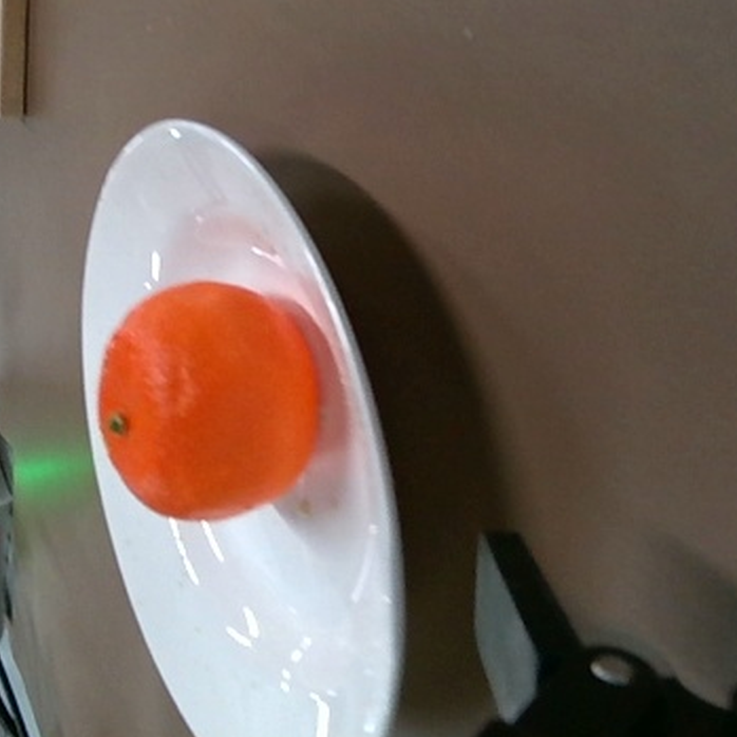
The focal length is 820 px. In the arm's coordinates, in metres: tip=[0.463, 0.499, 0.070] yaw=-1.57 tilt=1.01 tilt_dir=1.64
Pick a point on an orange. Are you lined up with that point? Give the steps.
Orange: at (208, 387)
Where the gripper would land if it went straight down: (372, 507)
Offset right in the image ~ -0.058 m
Offset up in the image ~ 0.014 m
Image right, in the arm's axes = (cos(yaw), sin(yaw)) = (cos(-1.57), sin(-1.57)) = (0.001, -1.000)
Image up, in the arm's axes = (-sin(yaw), cos(yaw)) = (1.000, 0.001)
Move = offset right * image right + offset up * image up = -0.058 * (0.001, -1.000) + 0.014 * (1.000, 0.001) = (0.014, 0.058) m
Target = tip + move = (0.463, 0.499) + (0.014, 0.058) = (0.477, 0.557) m
Length of the move = sqrt(0.014**2 + 0.058**2) = 0.060 m
Lined up (within 0.02 m)? 0.060 >= 0.02, so no
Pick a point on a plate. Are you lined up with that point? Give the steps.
Plate: at (269, 609)
Where the gripper would land if it went straight down: (372, 507)
Offset right in the image ~ -0.090 m
Offset up in the image ~ -0.083 m
Image right, in the arm's axes = (cos(yaw), sin(yaw)) = (cos(-1.57), sin(-1.57)) = (0.001, -1.000)
Image up, in the arm's axes = (-sin(yaw), cos(yaw)) = (1.000, 0.001)
Move = offset right * image right + offset up * image up = -0.090 * (0.001, -1.000) + (-0.083) * (1.000, 0.001) = (-0.083, 0.090) m
Target = tip + move = (0.463, 0.499) + (-0.083, 0.090) = (0.380, 0.589) m
Length of the move = sqrt((-0.083)**2 + 0.090**2) = 0.122 m
Lined up (within 0.02 m)? 0.122 >= 0.02, so no
